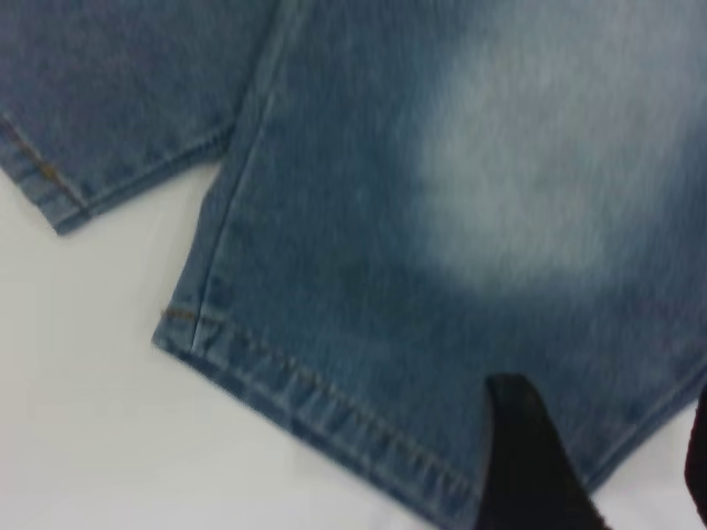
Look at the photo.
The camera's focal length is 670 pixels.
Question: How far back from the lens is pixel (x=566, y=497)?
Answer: 8.5 centimetres

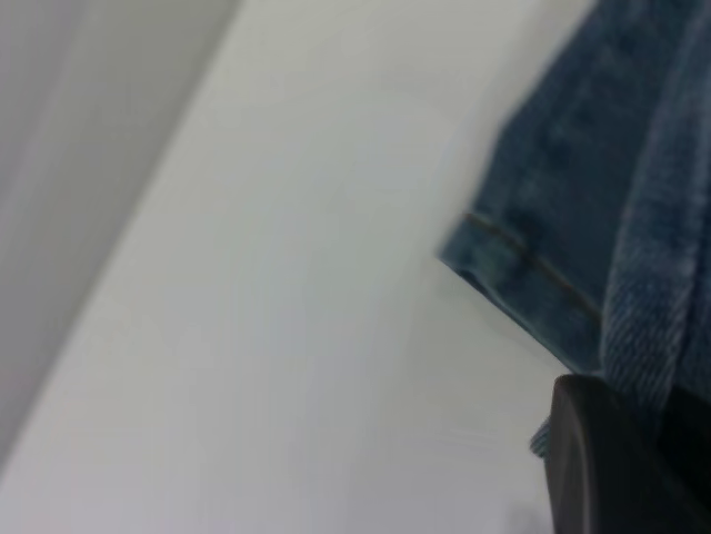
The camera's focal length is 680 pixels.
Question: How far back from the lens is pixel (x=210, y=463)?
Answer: 25.7 centimetres

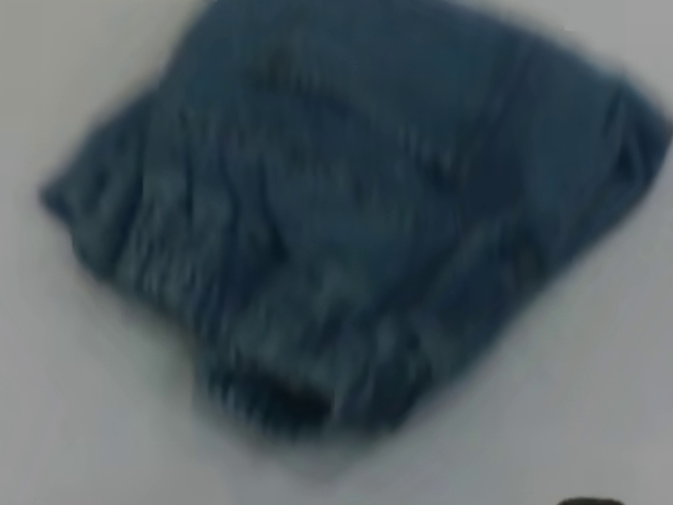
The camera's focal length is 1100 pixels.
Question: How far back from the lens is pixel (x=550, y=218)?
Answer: 51.2 centimetres

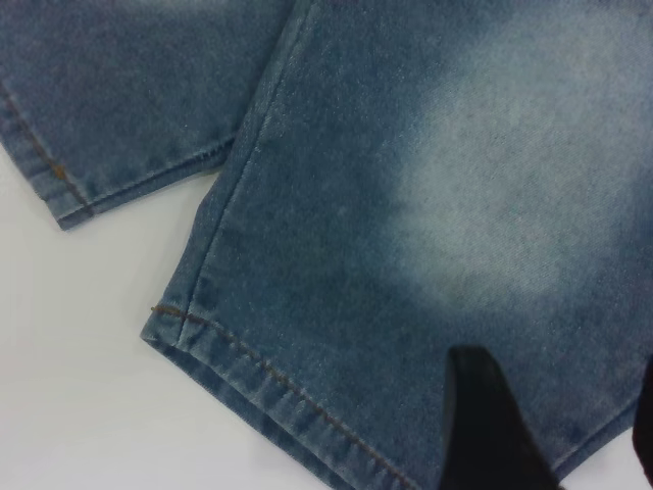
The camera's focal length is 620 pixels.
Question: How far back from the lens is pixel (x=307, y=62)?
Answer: 28.1 centimetres

